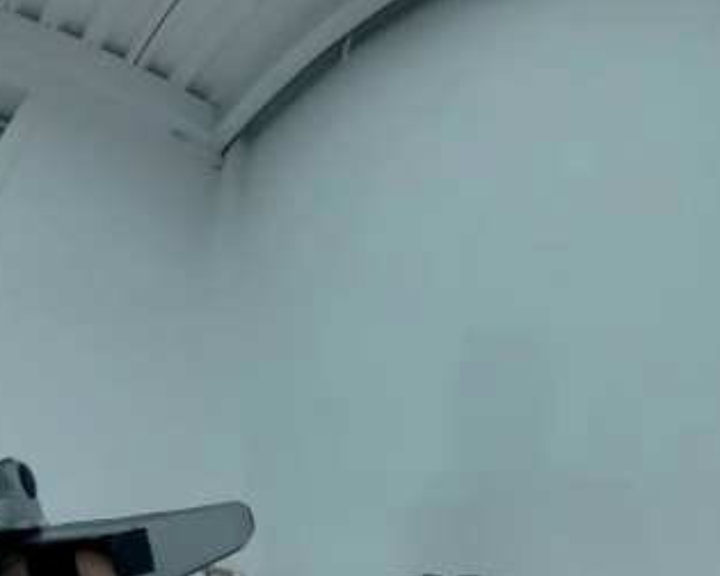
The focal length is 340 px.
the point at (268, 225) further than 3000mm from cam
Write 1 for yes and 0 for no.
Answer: 0
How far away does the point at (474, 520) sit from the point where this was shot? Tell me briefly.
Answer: It's about 537mm away.
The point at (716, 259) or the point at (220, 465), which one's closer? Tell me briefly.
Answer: The closer one is the point at (716, 259).
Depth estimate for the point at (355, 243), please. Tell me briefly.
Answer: Its depth is about 1028mm.
